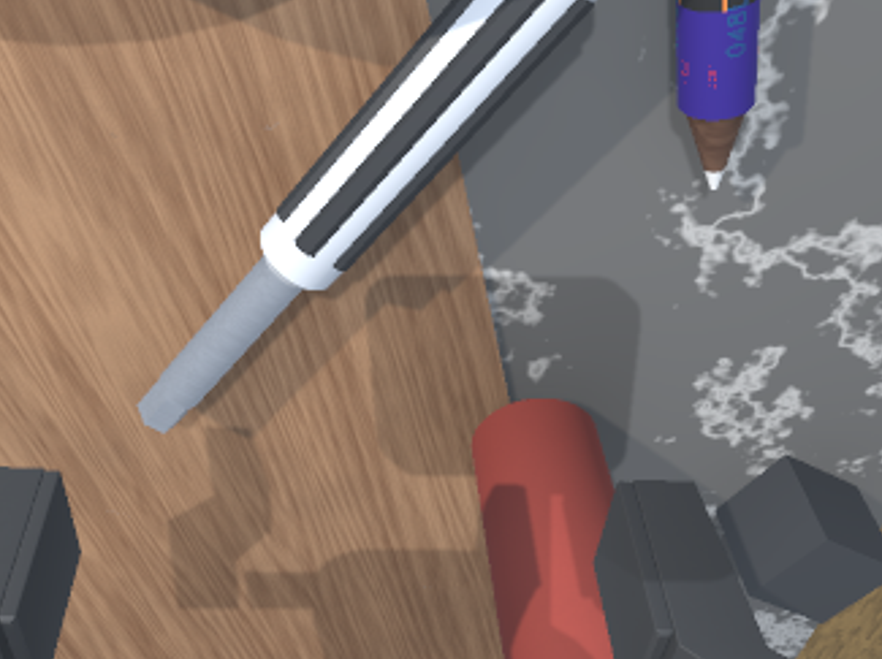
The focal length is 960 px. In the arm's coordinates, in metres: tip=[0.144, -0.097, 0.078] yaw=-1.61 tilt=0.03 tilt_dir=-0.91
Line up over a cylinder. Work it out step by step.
Cylinder: pixel (560, 608)
Going straight down, the gripper lands at: (336, 252)
Error right in the image ≈ 0.042 m
Error up in the image ≈ -0.054 m
Image right, in the arm's axes = (cos(yaw), sin(yaw)) = (cos(-1.61), sin(-1.61)) = (-0.039, -0.999)
Image up, in the arm's axes = (-sin(yaw), cos(yaw)) = (0.999, -0.039)
Move = error right × image right + error up × image up = 0.042 × (-0.039, -0.999) + (-0.054) × (0.999, -0.039) = (-0.056, -0.040) m
Goal = tip + move = (0.144, -0.097) + (-0.056, -0.040) = (0.088, -0.137) m
Length of the move = √((-0.056)² + (-0.040)²) = 0.069 m
Lined up already (within 0.02 m)? 0.069 ≥ 0.02, so no
